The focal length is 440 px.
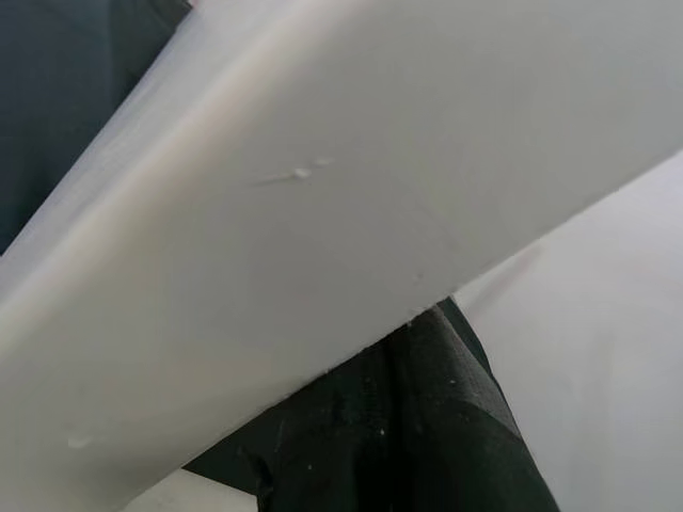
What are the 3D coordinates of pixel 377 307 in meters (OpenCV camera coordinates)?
(0.004, 0.007, 0.061)

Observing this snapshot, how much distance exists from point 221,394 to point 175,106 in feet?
0.141

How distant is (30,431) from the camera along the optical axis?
0.220 ft

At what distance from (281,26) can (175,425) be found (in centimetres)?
6.0

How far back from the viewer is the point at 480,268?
62 millimetres

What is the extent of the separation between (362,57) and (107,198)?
0.124 feet

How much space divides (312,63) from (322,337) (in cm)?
3.6

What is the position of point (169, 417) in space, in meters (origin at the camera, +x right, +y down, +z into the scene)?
(-0.027, 0.025, 0.068)

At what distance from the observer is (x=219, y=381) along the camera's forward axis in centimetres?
6.4

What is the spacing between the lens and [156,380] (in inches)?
2.52

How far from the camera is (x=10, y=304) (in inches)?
2.42

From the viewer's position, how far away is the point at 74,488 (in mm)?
74

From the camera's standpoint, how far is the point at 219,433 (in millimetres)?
70

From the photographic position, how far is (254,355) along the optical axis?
0.205 feet

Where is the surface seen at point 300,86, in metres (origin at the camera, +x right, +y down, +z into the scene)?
(-0.005, -0.020, 0.052)

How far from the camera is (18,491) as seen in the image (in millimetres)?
73
